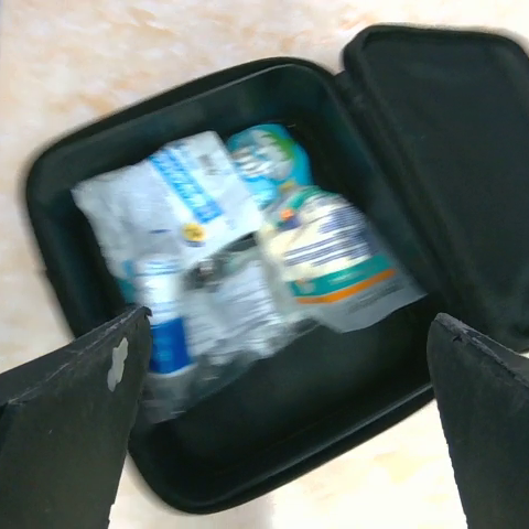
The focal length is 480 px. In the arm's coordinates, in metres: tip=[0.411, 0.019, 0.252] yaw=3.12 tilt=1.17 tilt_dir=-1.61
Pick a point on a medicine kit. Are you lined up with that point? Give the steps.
Medicine kit: pixel (427, 132)
Spot straight below the gripper: (275, 376)
Error right in the image ≈ 0.103 m
Error up in the image ≈ 0.159 m
Image right, in the arm's axes = (cos(yaw), sin(yaw)) = (cos(3.12), sin(3.12)) = (-1.000, 0.022)
Image up, in the arm's axes = (-sin(yaw), cos(yaw)) = (-0.022, -1.000)
Move = error right × image right + error up × image up = 0.103 × (-1.000, 0.022) + 0.159 × (-0.022, -1.000) = (-0.106, -0.157) m
Goal = tip + move = (0.411, 0.019) + (-0.106, -0.157) = (0.305, -0.138) m
Distance to move = √((-0.106)² + (-0.157)²) = 0.189 m
Lined up (within 0.02 m)? 0.189 ≥ 0.02, so no
